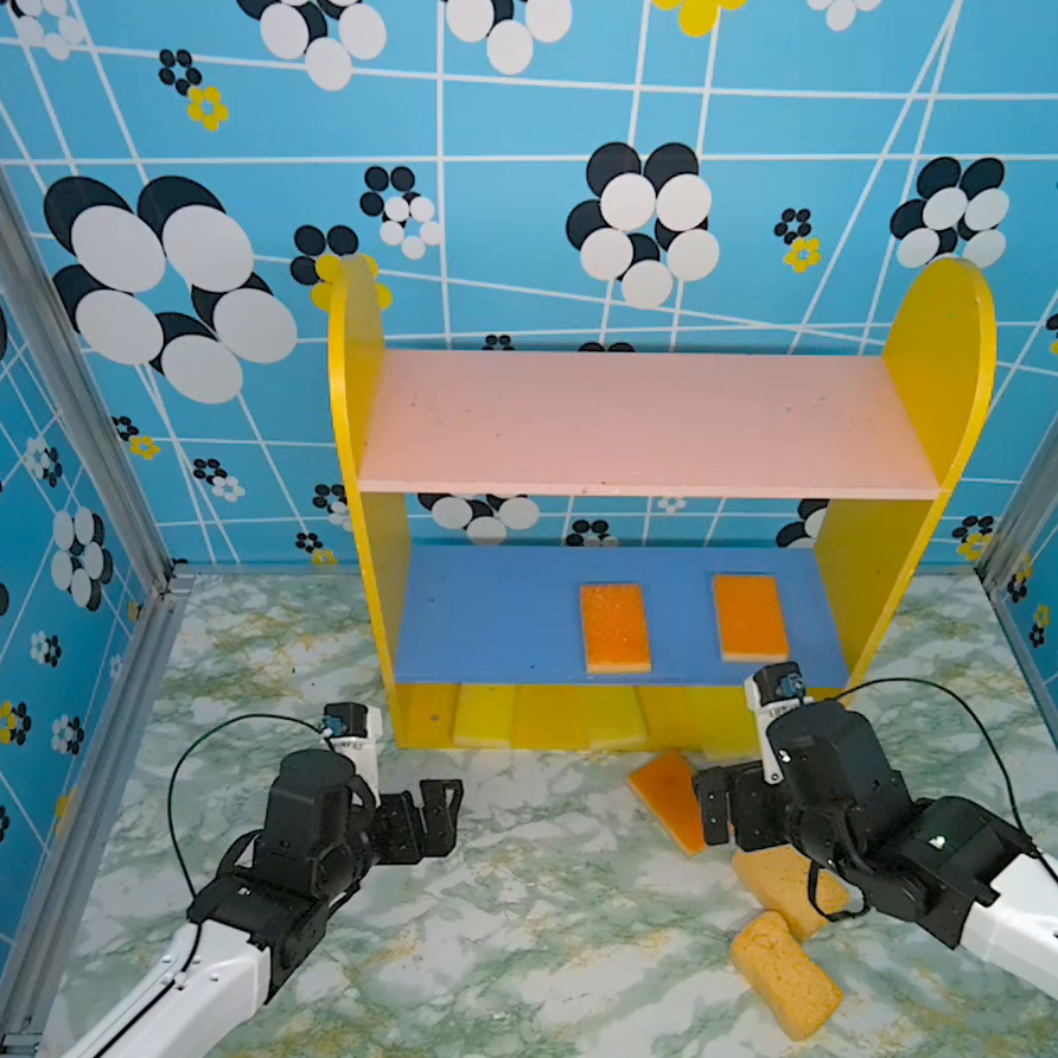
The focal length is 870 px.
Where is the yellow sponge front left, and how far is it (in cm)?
(485, 715), 105.4 cm
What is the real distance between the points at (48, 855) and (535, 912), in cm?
57.1
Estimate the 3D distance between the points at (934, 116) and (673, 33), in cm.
26.4
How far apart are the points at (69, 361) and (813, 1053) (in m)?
1.076
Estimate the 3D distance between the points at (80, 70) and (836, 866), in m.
0.938
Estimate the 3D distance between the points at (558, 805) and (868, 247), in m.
0.691
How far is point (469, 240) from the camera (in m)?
0.926
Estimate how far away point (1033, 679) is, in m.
1.161
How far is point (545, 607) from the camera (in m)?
0.990
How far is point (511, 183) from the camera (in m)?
0.881
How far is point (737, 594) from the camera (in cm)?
99.5
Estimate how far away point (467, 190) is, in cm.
88.4
